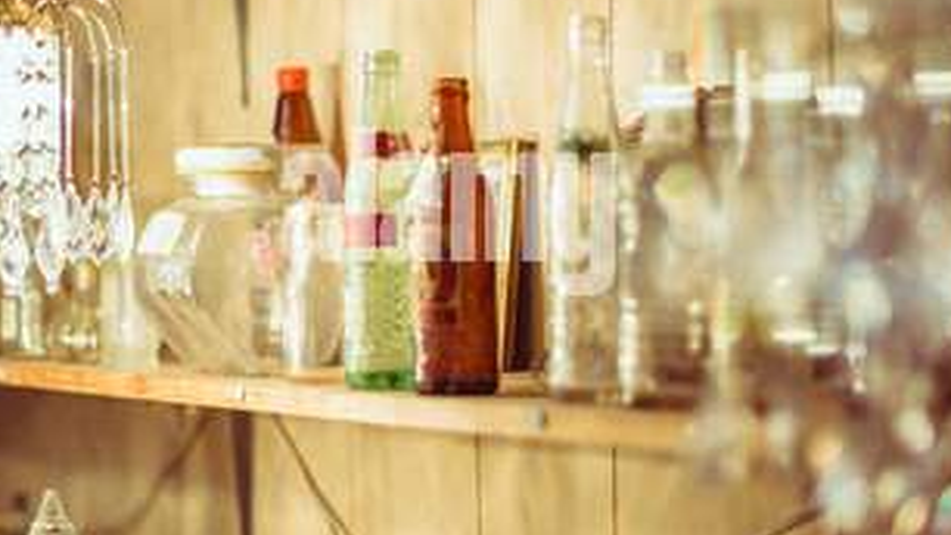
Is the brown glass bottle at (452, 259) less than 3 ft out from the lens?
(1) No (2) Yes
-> (1)
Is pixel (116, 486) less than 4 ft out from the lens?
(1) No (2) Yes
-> (1)
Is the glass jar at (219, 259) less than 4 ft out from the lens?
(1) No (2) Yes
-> (1)
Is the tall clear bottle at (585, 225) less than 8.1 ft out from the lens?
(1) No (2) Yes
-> (2)
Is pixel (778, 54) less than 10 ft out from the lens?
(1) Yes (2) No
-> (1)
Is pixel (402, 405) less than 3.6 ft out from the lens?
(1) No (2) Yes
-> (1)
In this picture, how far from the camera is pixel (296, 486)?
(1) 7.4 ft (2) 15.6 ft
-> (1)
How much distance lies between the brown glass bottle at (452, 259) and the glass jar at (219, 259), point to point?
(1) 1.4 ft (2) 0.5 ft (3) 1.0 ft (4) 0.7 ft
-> (3)
